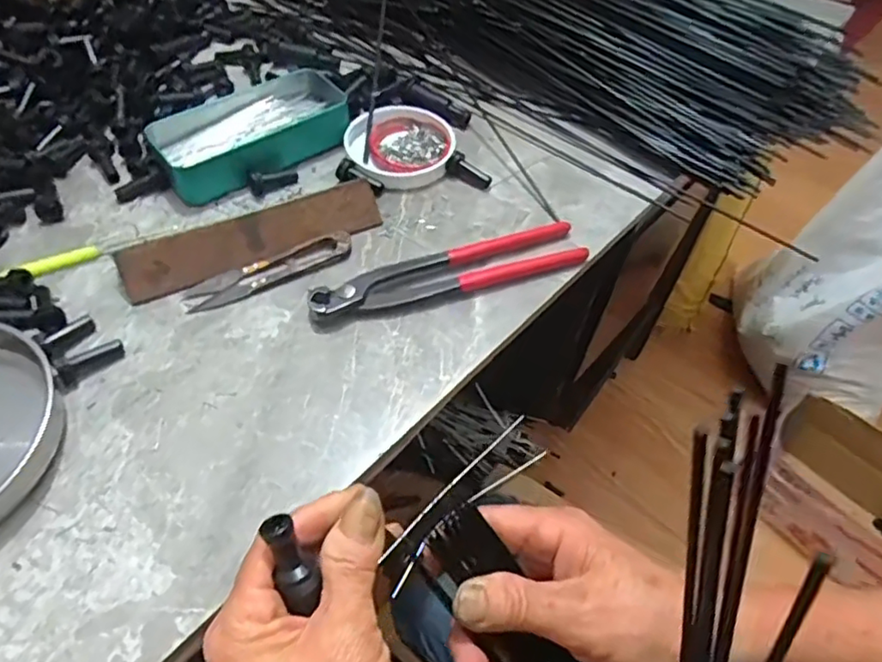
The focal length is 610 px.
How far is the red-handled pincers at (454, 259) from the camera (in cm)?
42.0
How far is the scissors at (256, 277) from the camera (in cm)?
42.2
